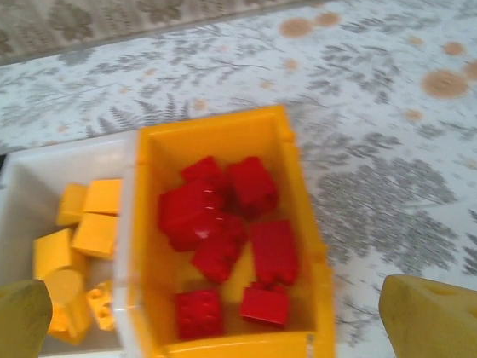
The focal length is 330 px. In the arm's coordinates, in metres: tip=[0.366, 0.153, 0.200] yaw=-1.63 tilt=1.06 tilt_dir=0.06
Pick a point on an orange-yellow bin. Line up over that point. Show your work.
Orange-yellow bin: at (230, 137)
Spot straight below the gripper: (262, 348)
Error right in the picture ≈ -0.008 m
Error up in the picture ≈ 0.152 m
Picture right, in the arm's axes = (cos(yaw), sin(yaw)) = (cos(-1.63), sin(-1.63)) = (-0.059, -0.998)
Picture up, in the arm's axes = (-sin(yaw), cos(yaw)) = (0.998, -0.059)
Move = error right × picture right + error up × picture up = -0.008 × (-0.059, -0.998) + 0.152 × (0.998, -0.059) = (0.152, -0.001) m
New position = tip + move = (0.366, 0.153) + (0.152, -0.001) = (0.518, 0.152) m
Distance to move = √(0.152² + (-0.001)²) = 0.152 m
Already lined up (within 0.02 m)? 0.152 ≥ 0.02, so no
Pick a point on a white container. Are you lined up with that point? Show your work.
White container: at (35, 176)
Spot straight below the gripper: (262, 348)
Error right in the picture ≈ -0.189 m
Error up in the picture ≈ 0.144 m
Picture right, in the arm's axes = (cos(yaw), sin(yaw)) = (cos(-1.63), sin(-1.63)) = (-0.059, -0.998)
Picture up, in the arm's axes = (-sin(yaw), cos(yaw)) = (0.998, -0.059)
Move = error right × picture right + error up × picture up = -0.189 × (-0.059, -0.998) + 0.144 × (0.998, -0.059) = (0.155, 0.180) m
New position = tip + move = (0.366, 0.153) + (0.155, 0.180) = (0.521, 0.333) m
Distance to move = √(0.155² + 0.180²) = 0.238 m
Lined up (within 0.02 m)? 0.238 ≥ 0.02, so no
